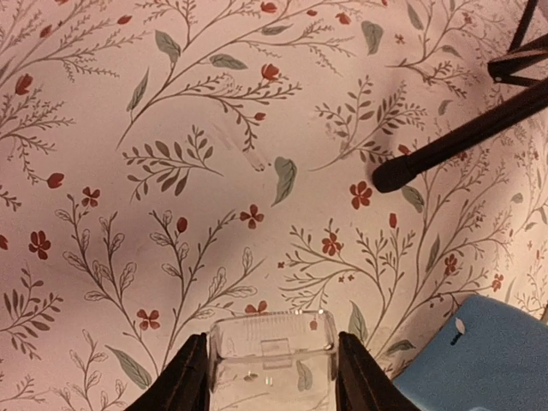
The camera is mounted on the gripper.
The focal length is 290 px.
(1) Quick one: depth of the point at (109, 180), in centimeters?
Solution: 14.5 centimeters
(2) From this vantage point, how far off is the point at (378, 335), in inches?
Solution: 6.8 inches
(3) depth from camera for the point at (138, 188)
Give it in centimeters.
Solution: 14.8 centimeters
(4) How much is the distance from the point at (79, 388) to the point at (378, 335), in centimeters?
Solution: 20.0 centimeters
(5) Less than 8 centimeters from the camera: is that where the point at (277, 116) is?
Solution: Nope
